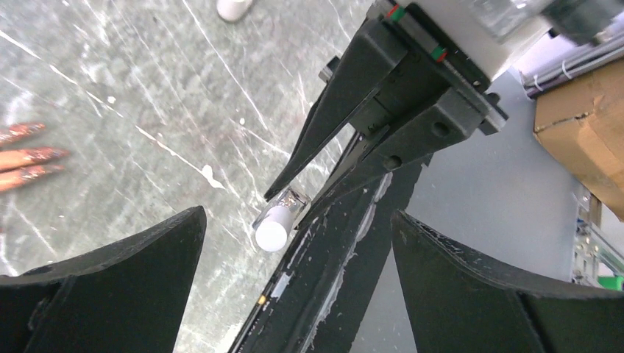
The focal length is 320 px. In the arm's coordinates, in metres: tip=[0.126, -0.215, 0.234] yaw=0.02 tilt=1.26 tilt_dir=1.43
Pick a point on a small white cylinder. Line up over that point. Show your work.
Small white cylinder: pixel (271, 232)
Spot straight below the gripper: (287, 221)
Gap right in the image ≈ -0.009 m
Gap up in the image ≈ -0.007 m
Image right, in the arm's axes = (cos(yaw), sin(yaw)) = (cos(0.02), sin(0.02)) = (1.000, 0.020)
Image up, in the arm's axes = (-sin(yaw), cos(yaw)) = (-0.020, 1.000)
Move = gap right × image right + gap up × image up = -0.009 × (1.000, 0.020) + (-0.007) × (-0.020, 1.000) = (-0.009, -0.007) m
Target = tip + move = (0.126, -0.215) + (-0.009, -0.007) = (0.117, -0.222) m
Length of the move = √((-0.009)² + (-0.007)²) = 0.011 m
Lined up to begin with (within 0.02 m)? 0.011 < 0.02, so yes
